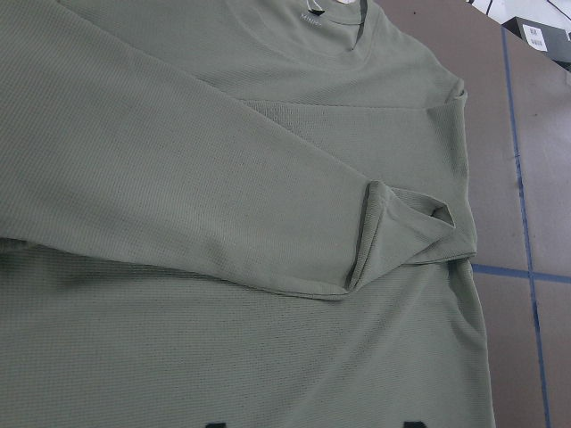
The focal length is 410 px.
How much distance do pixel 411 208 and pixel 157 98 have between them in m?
0.282

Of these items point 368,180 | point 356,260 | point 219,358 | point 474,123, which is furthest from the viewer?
point 474,123

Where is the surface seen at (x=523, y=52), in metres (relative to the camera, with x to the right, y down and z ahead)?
(0.398, -0.276, 0.693)

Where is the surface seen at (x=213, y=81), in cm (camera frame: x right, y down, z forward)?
(-6.1, -11.3, 34.8)

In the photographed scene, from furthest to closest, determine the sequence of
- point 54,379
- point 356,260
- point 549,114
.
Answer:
point 549,114 → point 356,260 → point 54,379

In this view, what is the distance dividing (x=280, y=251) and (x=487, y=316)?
30.2 cm

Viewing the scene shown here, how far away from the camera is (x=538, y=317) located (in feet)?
1.832

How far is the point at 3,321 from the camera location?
0.771ft

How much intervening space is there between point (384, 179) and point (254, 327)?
0.213 m

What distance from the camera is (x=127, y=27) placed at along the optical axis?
0.315 m

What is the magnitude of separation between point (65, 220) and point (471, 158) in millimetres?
483

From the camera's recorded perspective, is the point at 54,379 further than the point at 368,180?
No

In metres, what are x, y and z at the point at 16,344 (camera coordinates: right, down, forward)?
(-0.154, 0.073, 0.236)

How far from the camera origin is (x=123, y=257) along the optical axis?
264mm

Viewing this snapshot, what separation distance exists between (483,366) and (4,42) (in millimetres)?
527

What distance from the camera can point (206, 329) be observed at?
300 mm

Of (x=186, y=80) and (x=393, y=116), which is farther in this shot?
(x=393, y=116)

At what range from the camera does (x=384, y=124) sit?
0.455 metres

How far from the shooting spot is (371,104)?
0.451m

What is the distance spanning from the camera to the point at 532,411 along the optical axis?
1.672 ft

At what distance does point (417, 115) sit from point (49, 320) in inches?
16.69

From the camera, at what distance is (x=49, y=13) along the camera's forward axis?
0.934 feet

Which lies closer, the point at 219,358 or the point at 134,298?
the point at 134,298
